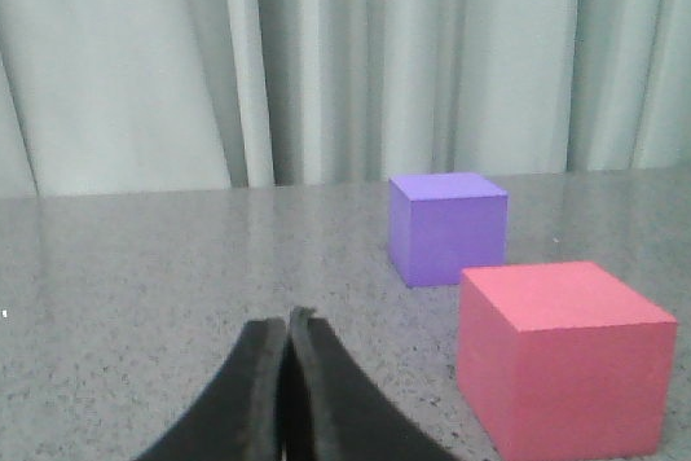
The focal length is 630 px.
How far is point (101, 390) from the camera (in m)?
0.305
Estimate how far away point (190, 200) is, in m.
0.622
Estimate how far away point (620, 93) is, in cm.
65.2
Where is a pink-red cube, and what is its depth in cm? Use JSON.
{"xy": [567, 360], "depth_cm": 23.2}
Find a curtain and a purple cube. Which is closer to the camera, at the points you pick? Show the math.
Curtain: at (130, 61), depth ≈ 61.1 cm
Purple cube: at (448, 227), depth ≈ 39.3 cm
Comparison: 39.3 < 61.1
Closer: purple cube
